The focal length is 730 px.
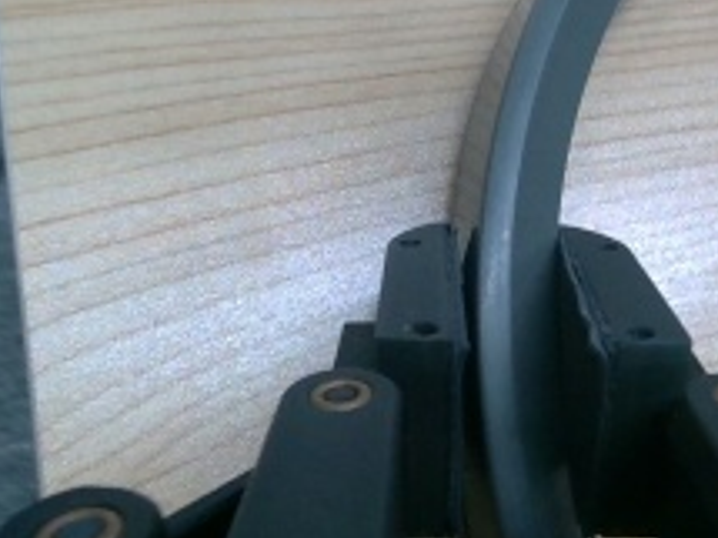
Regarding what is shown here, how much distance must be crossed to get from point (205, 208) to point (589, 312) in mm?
64

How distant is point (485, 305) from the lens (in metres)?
0.08

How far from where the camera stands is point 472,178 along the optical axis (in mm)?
98

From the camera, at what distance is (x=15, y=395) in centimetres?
72.1

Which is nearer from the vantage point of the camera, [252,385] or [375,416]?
[375,416]

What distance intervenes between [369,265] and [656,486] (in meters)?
0.06

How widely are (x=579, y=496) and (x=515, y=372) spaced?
0.052 ft

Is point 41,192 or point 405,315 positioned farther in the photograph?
point 41,192

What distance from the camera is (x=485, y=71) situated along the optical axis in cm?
12.3

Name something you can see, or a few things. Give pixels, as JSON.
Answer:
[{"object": "ring", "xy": [539, 128]}]

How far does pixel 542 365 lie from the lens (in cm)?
8.5

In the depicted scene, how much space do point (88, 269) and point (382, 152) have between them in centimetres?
4.8

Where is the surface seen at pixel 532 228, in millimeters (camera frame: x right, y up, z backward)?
(22, 5, -88)

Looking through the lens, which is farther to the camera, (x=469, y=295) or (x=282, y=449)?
(x=469, y=295)

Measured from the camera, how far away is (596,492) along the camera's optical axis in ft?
0.25

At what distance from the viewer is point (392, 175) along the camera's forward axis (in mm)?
120

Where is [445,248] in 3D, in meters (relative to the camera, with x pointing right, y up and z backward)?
(0.011, 0.003, -0.094)

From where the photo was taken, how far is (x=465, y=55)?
0.422 ft
